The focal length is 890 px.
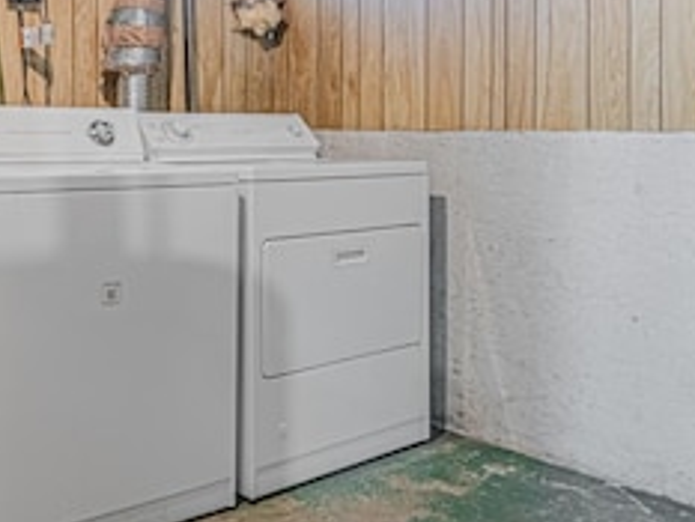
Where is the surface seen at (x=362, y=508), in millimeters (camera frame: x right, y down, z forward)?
(26, 652, 2499)

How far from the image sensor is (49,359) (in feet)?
6.62

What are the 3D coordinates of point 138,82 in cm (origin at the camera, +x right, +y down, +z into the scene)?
(-73, -63, 298)

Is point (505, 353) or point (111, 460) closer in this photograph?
point (111, 460)

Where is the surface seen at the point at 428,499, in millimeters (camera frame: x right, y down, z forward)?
(207, 643, 2576)

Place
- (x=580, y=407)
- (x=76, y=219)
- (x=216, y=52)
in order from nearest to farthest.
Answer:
(x=76, y=219) < (x=580, y=407) < (x=216, y=52)

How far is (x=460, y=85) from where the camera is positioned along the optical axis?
3019 millimetres

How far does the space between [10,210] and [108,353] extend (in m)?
0.43

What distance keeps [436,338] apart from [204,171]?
46.2 inches

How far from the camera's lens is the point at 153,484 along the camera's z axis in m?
2.26

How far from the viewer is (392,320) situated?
2.81m

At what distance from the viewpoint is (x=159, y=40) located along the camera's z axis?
2.96 meters

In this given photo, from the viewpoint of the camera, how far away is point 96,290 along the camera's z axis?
2.08 m

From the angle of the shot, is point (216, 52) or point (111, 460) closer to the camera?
point (111, 460)

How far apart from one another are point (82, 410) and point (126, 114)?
1045 millimetres

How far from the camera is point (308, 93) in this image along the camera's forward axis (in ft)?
11.5

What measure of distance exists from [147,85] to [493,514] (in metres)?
1.79

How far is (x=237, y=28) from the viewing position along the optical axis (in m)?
3.40

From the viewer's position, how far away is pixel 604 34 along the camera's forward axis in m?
2.65

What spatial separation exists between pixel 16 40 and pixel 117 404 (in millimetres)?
1332

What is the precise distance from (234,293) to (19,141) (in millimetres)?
776

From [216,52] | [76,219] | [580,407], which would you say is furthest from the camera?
[216,52]
